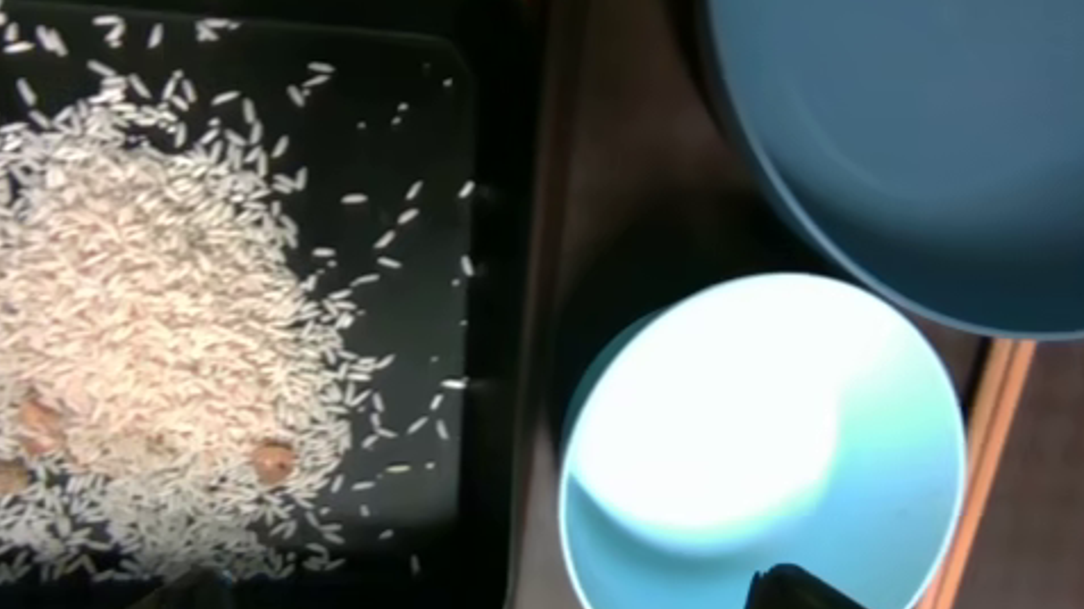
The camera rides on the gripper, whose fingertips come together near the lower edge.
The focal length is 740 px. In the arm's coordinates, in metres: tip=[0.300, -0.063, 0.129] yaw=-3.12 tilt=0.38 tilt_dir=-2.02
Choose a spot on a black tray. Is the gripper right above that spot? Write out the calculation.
Black tray: pixel (487, 389)
Where the gripper would land: (405, 401)
Offset right in the picture ~ 0.024 m
Offset up in the picture ~ 0.004 m
Picture right, in the arm's axes = (cos(yaw), sin(yaw)) = (cos(-3.12), sin(-3.12)) = (-1.000, -0.022)
Picture up, in the arm's axes = (-sin(yaw), cos(yaw)) = (0.022, -1.000)
Move = offset right * picture right + offset up * picture up = 0.024 * (-1.000, -0.022) + 0.004 * (0.022, -1.000) = (-0.024, -0.005) m
Target = tip + move = (0.300, -0.063) + (-0.024, -0.005) = (0.276, -0.068) m
Length of the move = sqrt((-0.024)**2 + (-0.005)**2) = 0.025 m
Lined up (within 0.02 m)? 0.025 >= 0.02, so no
